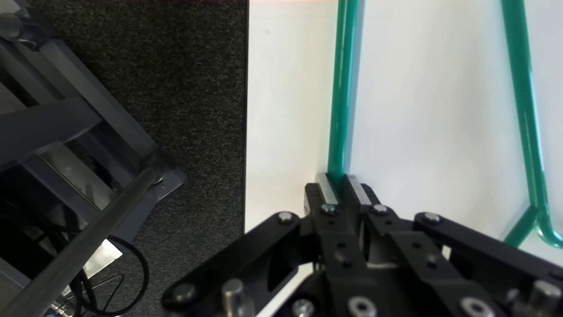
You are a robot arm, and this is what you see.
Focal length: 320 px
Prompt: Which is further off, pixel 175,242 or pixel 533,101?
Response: pixel 175,242

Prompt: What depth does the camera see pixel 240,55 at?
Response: 33.5 in

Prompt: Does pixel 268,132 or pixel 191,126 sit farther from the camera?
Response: pixel 191,126

